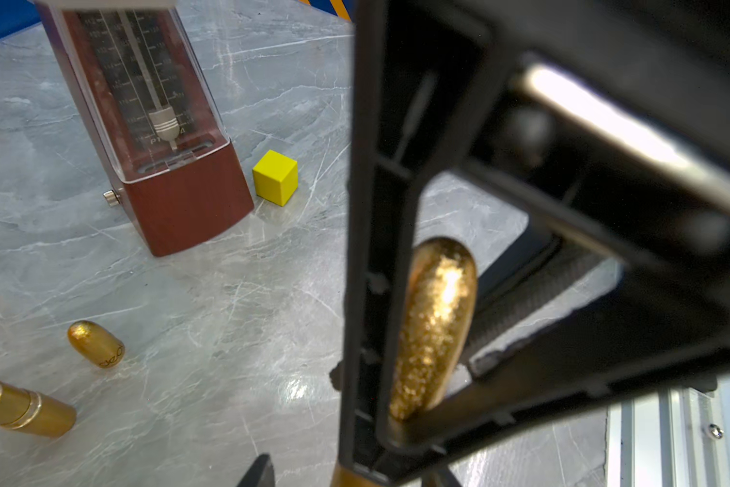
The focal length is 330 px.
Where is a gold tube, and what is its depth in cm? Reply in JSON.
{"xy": [93, 342], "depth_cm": 20.0}
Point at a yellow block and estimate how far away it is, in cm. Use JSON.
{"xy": [277, 168], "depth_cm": 28.8}
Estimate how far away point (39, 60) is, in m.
0.36
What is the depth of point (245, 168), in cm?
32.4
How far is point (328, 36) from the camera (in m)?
0.47
